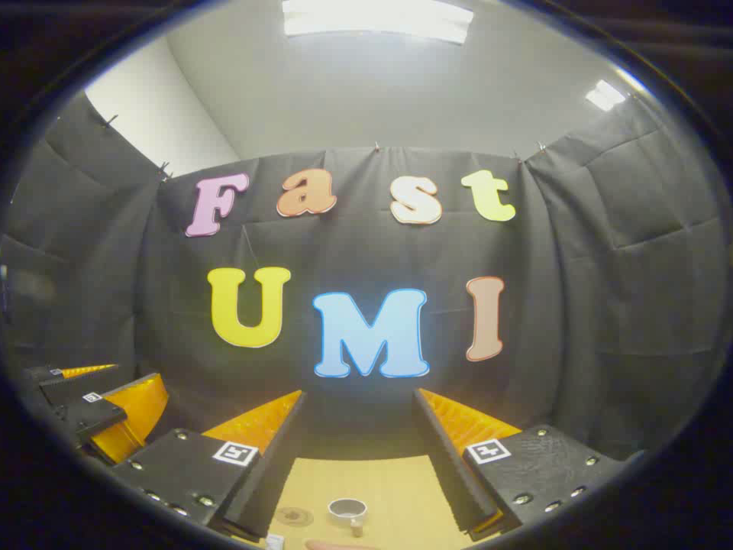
Between the surface at x=208, y=164 and the surface at x=459, y=356, the distance is three hundred ninety-eight centimetres.
Comparing the surface at x=459, y=356 with the surface at x=211, y=274, the nearer to the camera is the surface at x=459, y=356.
For the surface at x=473, y=146 versus the surface at x=507, y=404, closer to the camera is the surface at x=507, y=404.
The depth at the surface at x=528, y=276 is eighty-three centimetres.
Along the camera's viewing axis, the surface at x=460, y=310 is seventy-six centimetres out.
The actual distance between the surface at x=473, y=146 and the surface at x=528, y=276 is close to two hundred ninety-five centimetres.
The z-distance from the camera to the surface at x=208, y=164 is two hundred eighty-three centimetres.
